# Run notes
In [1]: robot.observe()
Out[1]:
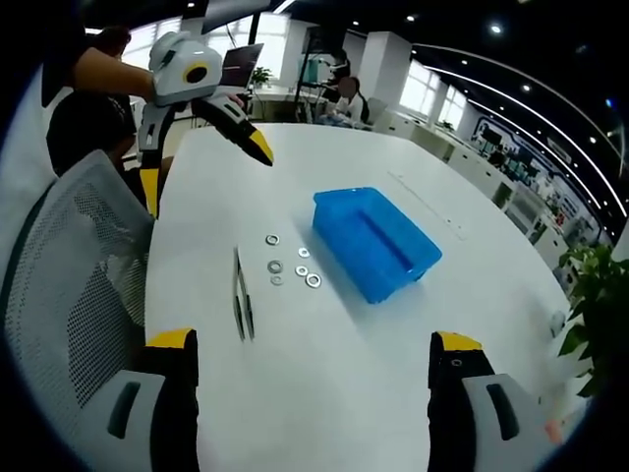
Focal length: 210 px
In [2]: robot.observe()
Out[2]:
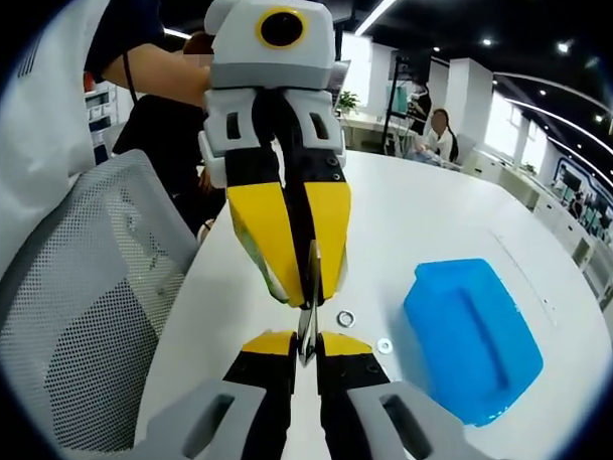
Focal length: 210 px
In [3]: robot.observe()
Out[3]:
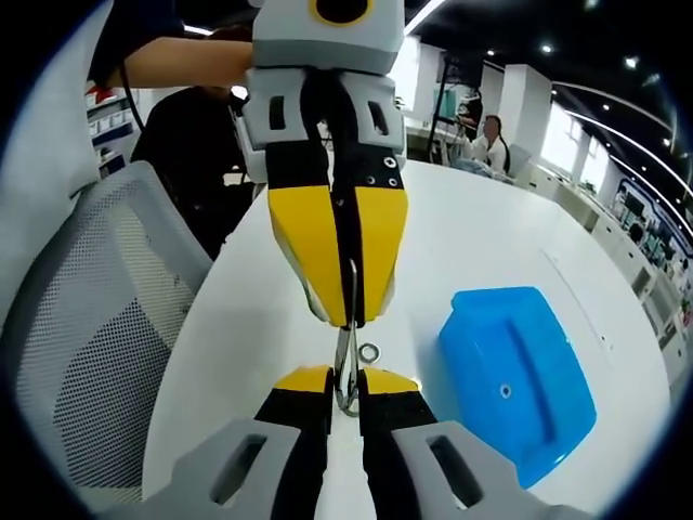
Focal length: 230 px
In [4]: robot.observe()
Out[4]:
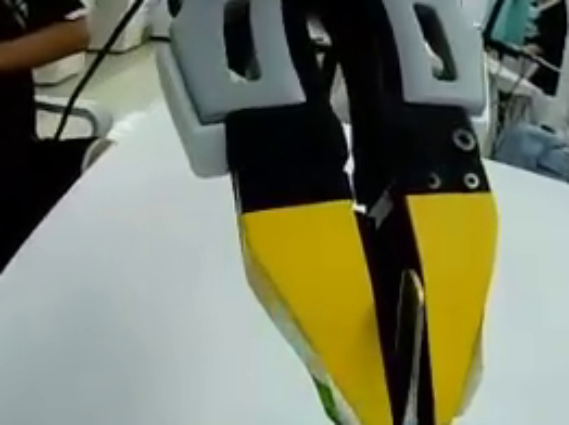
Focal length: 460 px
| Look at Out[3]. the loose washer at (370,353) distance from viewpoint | 18.4 centimeters |
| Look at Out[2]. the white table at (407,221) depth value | 35.5 centimeters |
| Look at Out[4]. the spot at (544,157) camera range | 189.1 centimeters |
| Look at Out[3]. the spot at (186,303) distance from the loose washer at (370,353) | 22.2 centimeters |
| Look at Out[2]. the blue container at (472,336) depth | 16.3 centimeters |
